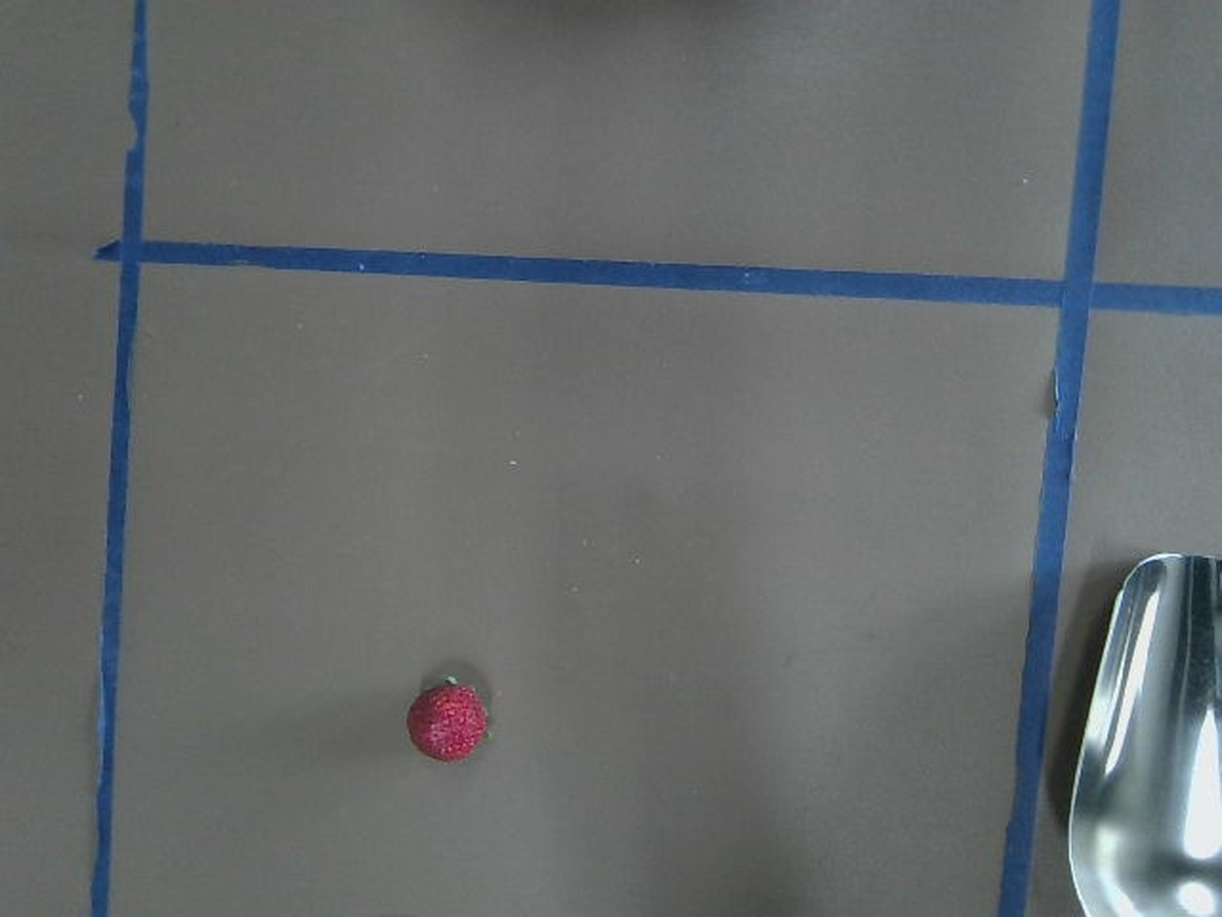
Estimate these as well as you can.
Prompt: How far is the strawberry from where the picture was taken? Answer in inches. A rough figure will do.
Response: 14

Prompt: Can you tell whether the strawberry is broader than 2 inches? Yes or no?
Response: No.

